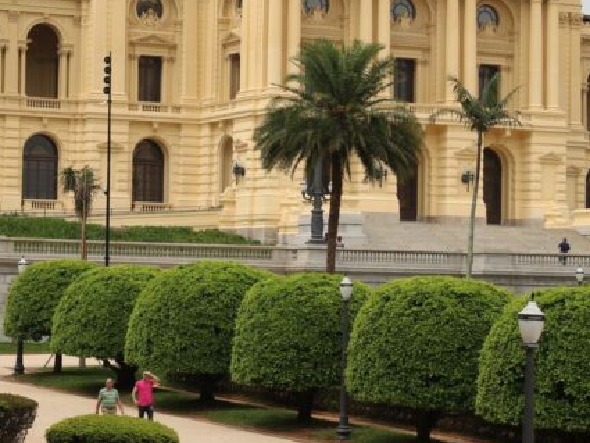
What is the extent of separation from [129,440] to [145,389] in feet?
36.8

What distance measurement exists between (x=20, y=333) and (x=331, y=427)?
15.3m

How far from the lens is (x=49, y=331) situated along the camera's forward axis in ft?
195

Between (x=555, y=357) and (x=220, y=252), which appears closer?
(x=555, y=357)

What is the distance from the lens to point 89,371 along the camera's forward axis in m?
61.4

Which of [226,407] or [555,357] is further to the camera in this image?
[226,407]

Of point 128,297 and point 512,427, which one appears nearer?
point 512,427

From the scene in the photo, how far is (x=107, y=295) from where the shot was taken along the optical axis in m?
55.4

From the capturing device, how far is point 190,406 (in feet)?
172

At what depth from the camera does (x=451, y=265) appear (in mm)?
79778

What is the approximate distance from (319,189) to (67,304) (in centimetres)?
2130

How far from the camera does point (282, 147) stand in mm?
68979

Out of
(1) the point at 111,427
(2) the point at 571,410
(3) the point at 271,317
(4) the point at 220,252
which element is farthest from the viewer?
(4) the point at 220,252

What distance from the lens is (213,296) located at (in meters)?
51.5

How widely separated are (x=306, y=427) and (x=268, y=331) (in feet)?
8.01

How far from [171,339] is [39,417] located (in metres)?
5.28

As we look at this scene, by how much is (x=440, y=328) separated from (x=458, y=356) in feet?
2.35

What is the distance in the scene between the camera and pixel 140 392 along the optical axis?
42636 mm

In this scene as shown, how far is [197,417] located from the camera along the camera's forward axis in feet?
165

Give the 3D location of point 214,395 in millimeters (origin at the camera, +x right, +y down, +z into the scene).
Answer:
(-2222, 4786, 55388)

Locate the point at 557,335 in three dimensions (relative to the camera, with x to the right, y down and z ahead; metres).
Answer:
(5.15, 2.23, 39.60)

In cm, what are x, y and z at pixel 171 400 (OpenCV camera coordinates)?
(-332, 481, 5389)

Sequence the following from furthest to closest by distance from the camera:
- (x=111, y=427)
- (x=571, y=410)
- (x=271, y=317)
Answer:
(x=271, y=317), (x=571, y=410), (x=111, y=427)
